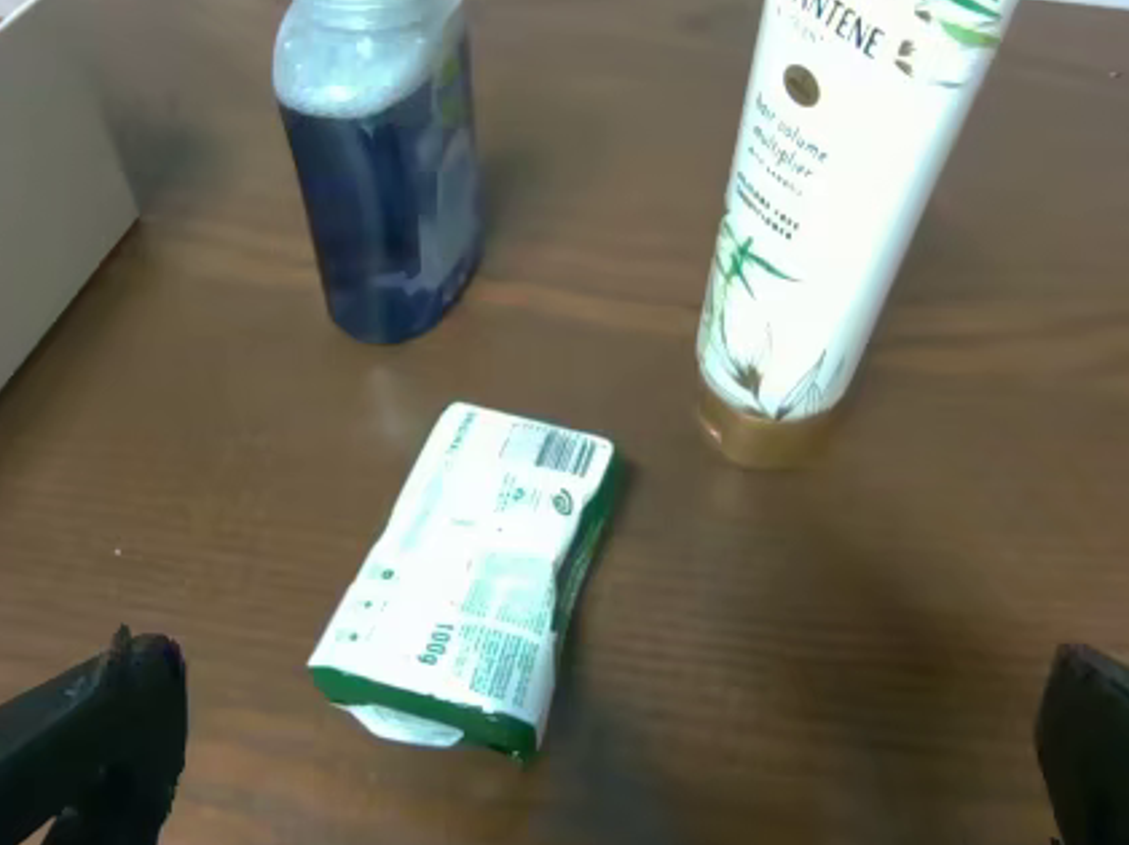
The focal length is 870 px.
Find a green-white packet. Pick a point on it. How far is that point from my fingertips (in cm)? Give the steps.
Where the fingertips would meet: at (604, 713), depth ≈ 9.5 cm
Green-white packet: at (438, 650), depth ≈ 19.7 cm
Forward = object depth - fingertip depth = 19.7 - 9.5 = 10.2 cm
Right of the fingertips ≈ -3.8 cm
Down from the fingertips ≈ 2.3 cm
Distance = √(forward² + right² + down²) = √(10.2² + (-3.8)² + 2.3²) = 11.1 cm
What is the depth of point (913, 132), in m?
0.18
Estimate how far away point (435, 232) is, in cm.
28.3
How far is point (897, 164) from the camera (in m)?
0.19
